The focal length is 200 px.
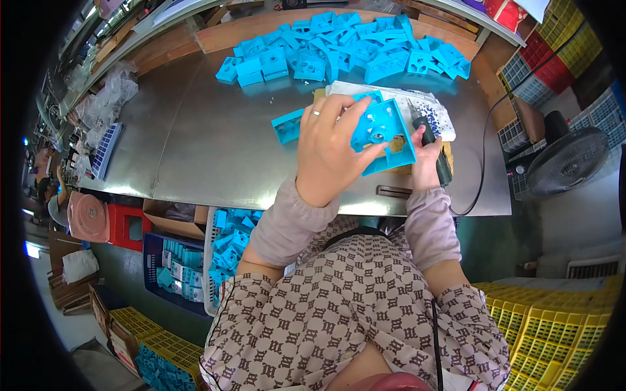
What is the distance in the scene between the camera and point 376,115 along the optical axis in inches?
9.56

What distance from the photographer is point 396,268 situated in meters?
0.276

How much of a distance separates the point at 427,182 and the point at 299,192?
262 millimetres

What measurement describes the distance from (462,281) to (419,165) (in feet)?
0.808

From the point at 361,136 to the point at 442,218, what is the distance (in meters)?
0.214

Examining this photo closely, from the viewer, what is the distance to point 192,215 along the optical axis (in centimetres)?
92.4

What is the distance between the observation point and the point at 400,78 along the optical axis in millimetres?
599

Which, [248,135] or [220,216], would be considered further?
[220,216]

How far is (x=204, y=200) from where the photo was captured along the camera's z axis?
471 millimetres

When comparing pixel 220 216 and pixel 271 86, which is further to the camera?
pixel 220 216

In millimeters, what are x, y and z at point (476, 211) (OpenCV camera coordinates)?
(416, 62, 457)

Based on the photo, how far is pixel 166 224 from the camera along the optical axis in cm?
100.1

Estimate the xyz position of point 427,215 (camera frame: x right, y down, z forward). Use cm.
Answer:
(18.3, 4.9, 34.4)

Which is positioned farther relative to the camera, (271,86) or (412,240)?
(271,86)

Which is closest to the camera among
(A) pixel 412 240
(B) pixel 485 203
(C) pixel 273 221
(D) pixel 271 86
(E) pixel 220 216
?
(C) pixel 273 221

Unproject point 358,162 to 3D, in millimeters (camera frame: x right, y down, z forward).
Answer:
(35, -33, 240)

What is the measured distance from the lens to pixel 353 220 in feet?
2.291

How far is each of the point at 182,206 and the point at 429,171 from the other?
1.220 m

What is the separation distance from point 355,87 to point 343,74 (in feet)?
0.467

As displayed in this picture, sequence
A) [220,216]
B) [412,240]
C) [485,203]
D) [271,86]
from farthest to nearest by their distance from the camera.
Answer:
[220,216] → [271,86] → [485,203] → [412,240]

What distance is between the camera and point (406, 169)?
0.474 metres

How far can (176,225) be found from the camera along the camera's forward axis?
3.328 feet

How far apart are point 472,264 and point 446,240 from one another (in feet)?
4.075
